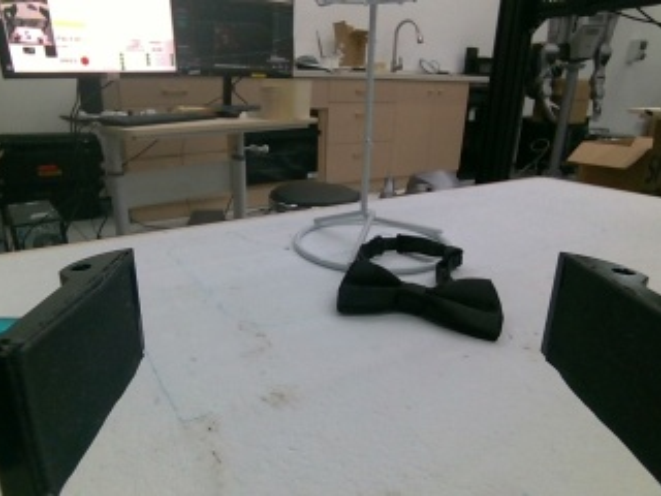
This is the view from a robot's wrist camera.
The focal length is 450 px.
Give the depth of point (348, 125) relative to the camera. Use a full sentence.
The depth of point (348, 125) is 302.1 cm.
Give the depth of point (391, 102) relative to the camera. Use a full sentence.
The depth of point (391, 102) is 314.9 cm.
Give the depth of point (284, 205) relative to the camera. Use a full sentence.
The depth of point (284, 205) is 143.8 cm.
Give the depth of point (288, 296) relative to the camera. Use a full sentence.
The depth of point (288, 296) is 30.1 cm.
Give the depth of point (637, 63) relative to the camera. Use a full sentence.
The depth of point (637, 63) is 433.3 cm.
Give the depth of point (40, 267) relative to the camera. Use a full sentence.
The depth of point (40, 267) is 32.6 cm.
